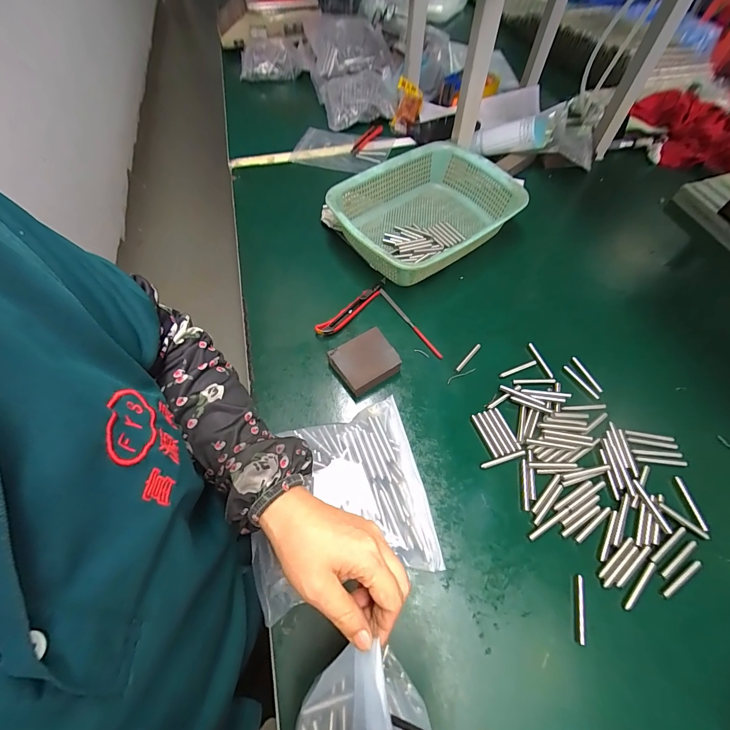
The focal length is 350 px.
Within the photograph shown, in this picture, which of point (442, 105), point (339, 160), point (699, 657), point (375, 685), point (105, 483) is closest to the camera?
point (105, 483)

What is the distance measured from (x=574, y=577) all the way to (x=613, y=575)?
0.040 m

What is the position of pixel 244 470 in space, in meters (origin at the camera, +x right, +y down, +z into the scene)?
(-0.084, 0.073, 0.244)

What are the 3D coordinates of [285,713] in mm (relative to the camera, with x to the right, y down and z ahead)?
(-71, 310, 311)

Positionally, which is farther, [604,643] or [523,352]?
[523,352]

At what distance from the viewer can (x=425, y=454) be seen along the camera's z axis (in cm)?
43.3

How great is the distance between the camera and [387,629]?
230 mm

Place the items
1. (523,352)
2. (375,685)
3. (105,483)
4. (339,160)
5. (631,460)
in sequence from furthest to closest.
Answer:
(339,160) > (523,352) > (631,460) > (375,685) > (105,483)

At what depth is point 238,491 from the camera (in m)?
0.238

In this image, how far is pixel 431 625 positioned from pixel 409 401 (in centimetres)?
24.4

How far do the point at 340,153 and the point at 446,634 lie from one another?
859 millimetres

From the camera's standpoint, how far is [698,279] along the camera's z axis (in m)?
0.646

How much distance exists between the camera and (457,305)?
0.567 metres

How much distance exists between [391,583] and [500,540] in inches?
8.30

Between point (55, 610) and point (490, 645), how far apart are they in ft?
1.191

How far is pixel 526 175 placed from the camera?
767 millimetres

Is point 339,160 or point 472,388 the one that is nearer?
point 472,388

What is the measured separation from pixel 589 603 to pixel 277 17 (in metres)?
1.612

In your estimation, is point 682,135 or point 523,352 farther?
point 682,135

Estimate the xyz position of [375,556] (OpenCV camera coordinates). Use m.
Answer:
(0.007, 0.126, 0.230)

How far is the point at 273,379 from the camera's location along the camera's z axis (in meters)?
0.487

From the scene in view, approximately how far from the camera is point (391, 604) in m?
0.227

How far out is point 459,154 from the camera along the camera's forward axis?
65.2 cm
